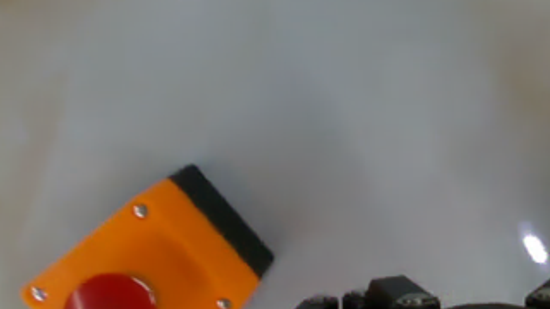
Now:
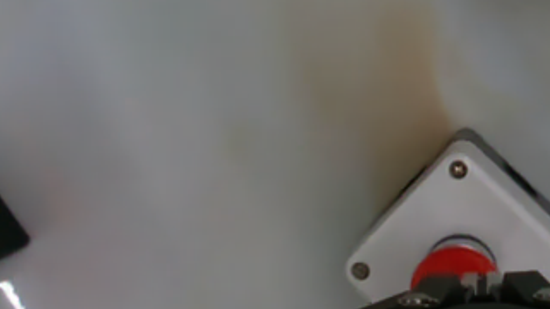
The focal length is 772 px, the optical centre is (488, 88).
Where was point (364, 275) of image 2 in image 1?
out of view
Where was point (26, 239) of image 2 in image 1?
[272, 256]
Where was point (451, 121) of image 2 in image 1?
out of view
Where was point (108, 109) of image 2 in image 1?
[337, 132]
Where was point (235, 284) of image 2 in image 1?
[463, 275]
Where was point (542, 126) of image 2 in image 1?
out of view
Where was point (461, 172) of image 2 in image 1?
out of view
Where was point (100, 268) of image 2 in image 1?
[340, 276]
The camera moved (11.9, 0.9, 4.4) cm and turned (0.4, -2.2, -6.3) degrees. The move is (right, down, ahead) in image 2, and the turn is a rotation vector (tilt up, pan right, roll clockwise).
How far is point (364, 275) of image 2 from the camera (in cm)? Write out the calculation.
Match in image 1: out of view, so can't triangulate
Depth ≈ 32.3 cm
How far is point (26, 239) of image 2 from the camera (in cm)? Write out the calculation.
Match in image 1: (272, 256)
Lens distortion: small
Without the rotation = (272, 256) rotated by (-0.4, 2.2, 6.3) degrees = (286, 237)
Parallax in x = 286 − 26 = 260 px
Pixels from centre = 286 − 488 = -202 px
Depth = (focal length × move right − pixels from centre × move ahead) / parallax = (772 × 11.9 − (-202) × 4.4) / 260 = (9186.8 − (-888.8)) / 260 = 10075.6 / 260 = 38.8 cm
